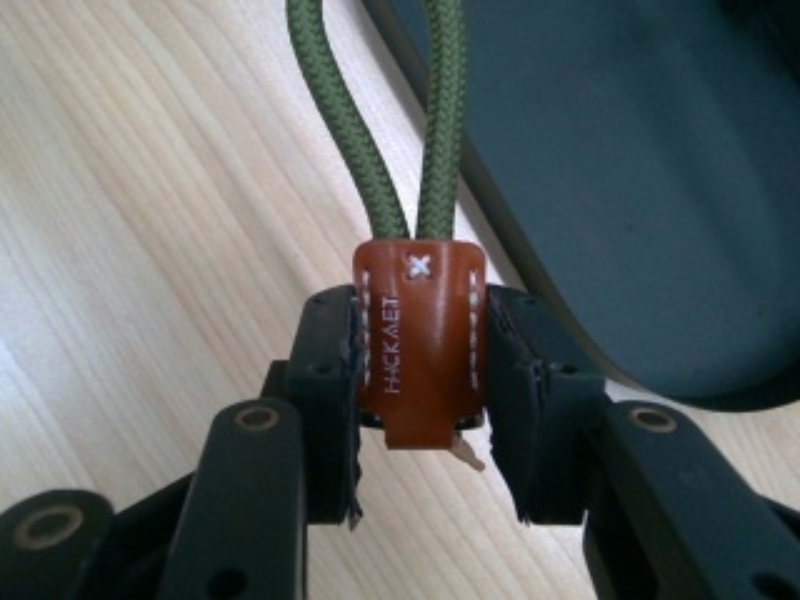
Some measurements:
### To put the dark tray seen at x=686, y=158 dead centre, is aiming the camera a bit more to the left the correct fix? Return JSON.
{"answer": "no"}

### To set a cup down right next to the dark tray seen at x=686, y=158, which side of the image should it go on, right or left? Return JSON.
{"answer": "right"}

